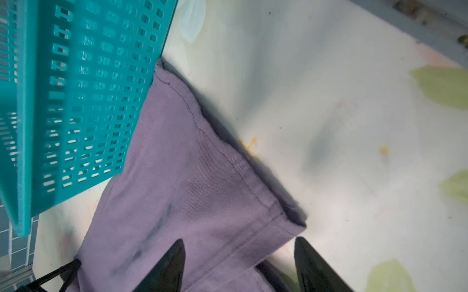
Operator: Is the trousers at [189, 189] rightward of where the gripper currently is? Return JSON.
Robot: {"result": false}
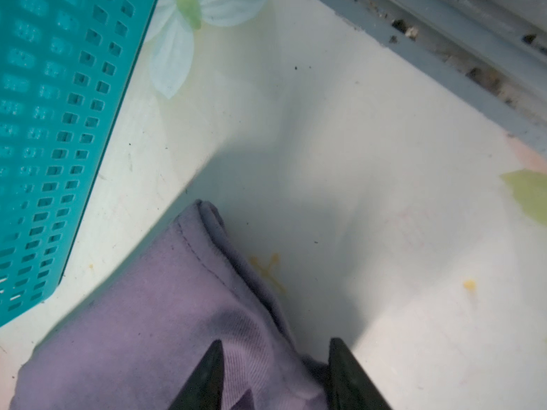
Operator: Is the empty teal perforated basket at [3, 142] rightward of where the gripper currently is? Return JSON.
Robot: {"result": false}
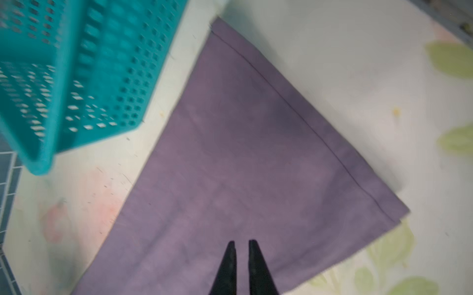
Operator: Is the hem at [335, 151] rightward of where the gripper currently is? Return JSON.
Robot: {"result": true}
